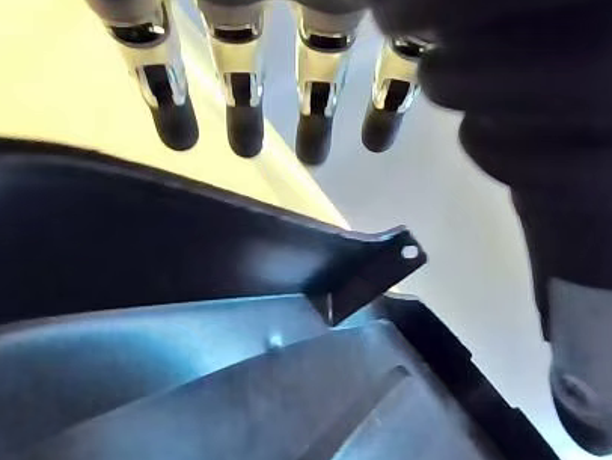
Input: Tell me how much more distant the spot at pixel <406, 395> is than the spot at pixel <153, 392>. In cm, please.
Output: Around 6.9 cm
Input: the spot at pixel <362, 429> or the spot at pixel <570, 272> nearer to camera
Output: The spot at pixel <570, 272>
Input: If I'm looking through this camera, how far away is the spot at pixel <247, 305> in cm?
Output: Around 12.3 cm
Input: The spot at pixel <168, 376> or the spot at pixel <299, 331>, which one's closer?
Output: The spot at pixel <168, 376>
Input: How far is the spot at pixel <570, 272> located from the spot at pixel <153, 392> in cm?
Output: Around 7.2 cm
Input: Can you measure the spot at pixel <168, 376> to the spot at pixel <299, 331> in cm?
Output: Around 5.0 cm
